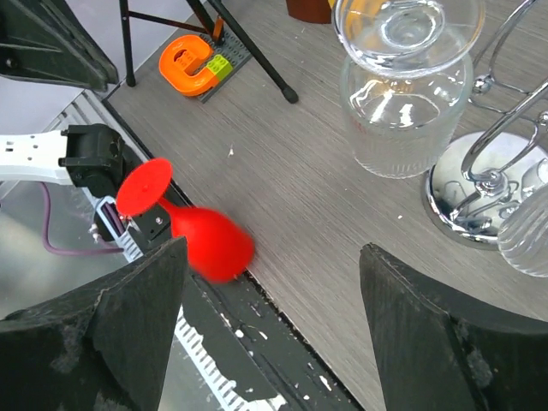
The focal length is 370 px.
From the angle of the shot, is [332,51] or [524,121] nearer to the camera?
[524,121]

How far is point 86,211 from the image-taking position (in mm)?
658

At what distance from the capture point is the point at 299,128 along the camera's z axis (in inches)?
22.12

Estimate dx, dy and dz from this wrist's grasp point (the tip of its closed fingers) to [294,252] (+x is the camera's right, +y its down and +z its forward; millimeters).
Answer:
(30, 45, 349)

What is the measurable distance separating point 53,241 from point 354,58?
2.216 ft

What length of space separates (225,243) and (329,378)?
0.201m

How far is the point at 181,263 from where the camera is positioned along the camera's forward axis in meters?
0.142

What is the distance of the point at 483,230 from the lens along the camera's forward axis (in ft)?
1.342

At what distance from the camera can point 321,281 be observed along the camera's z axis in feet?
1.548

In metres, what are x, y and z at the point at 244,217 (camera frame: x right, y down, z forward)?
(-0.043, 0.018, 0.543)

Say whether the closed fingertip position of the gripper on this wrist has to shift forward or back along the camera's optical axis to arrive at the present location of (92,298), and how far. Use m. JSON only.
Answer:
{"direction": "back", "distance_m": 0.064}

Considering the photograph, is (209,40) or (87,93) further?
(87,93)

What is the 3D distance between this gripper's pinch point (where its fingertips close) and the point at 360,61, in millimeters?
87

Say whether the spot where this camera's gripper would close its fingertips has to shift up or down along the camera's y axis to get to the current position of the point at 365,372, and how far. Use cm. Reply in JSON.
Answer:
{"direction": "down", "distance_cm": 17.3}

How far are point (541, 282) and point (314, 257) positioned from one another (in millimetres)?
253

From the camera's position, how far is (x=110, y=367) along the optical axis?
83 mm

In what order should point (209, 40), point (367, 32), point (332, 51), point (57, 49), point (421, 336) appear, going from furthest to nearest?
point (209, 40)
point (332, 51)
point (57, 49)
point (367, 32)
point (421, 336)

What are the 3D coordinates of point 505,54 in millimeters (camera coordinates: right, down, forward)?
(309, -202, 487)

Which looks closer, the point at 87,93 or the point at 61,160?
the point at 61,160

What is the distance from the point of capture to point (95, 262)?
2.005 ft

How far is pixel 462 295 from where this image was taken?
0.295 feet

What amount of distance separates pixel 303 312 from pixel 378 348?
35.8 centimetres

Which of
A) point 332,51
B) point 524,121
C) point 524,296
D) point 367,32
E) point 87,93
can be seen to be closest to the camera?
point 367,32

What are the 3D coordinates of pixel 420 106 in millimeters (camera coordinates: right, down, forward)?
(70, -47, 175)

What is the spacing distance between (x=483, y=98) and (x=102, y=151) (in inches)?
20.16

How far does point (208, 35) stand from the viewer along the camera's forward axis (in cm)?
68.6

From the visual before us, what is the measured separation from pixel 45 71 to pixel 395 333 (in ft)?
0.969
